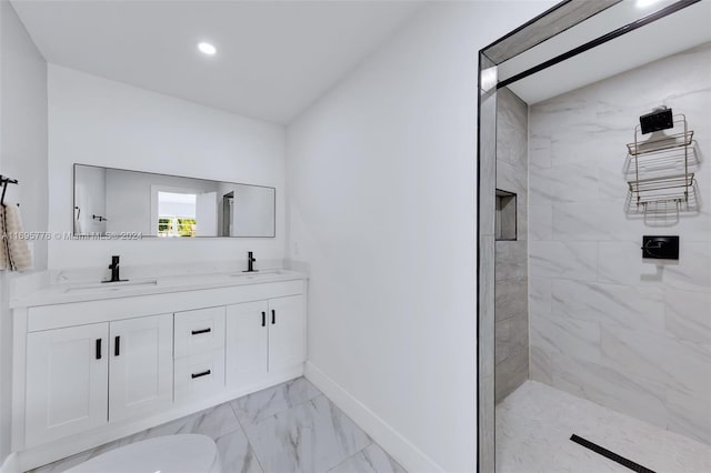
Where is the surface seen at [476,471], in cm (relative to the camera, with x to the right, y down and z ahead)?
(55, 108, 131)

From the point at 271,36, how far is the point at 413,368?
217 cm

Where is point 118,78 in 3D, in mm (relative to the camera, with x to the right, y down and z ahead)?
(-1849, -1234, 2215)

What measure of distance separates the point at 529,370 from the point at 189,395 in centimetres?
283

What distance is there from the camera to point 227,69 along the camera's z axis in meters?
2.09

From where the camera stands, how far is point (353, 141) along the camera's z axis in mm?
2080

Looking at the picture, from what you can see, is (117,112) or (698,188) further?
(117,112)

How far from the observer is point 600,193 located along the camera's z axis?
2229 mm

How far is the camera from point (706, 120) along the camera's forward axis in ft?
5.91

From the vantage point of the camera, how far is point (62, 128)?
2078 millimetres

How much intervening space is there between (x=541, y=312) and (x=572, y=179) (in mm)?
1169

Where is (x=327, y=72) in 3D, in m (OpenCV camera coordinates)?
(-0.21, -1.23, 2.13)

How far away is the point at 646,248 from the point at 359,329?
2099 mm

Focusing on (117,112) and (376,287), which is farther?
(117,112)

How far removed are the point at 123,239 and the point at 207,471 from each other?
1997 millimetres

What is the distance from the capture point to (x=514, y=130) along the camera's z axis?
94.7 inches

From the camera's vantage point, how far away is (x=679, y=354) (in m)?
1.86

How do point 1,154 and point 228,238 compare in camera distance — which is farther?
point 228,238

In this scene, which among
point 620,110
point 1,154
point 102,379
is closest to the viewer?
point 1,154

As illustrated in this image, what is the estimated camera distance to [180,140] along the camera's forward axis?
2.54 meters

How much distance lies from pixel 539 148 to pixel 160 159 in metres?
3.33

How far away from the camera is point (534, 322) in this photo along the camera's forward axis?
2551mm

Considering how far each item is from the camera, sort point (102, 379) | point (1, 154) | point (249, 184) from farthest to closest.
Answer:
point (249, 184)
point (102, 379)
point (1, 154)
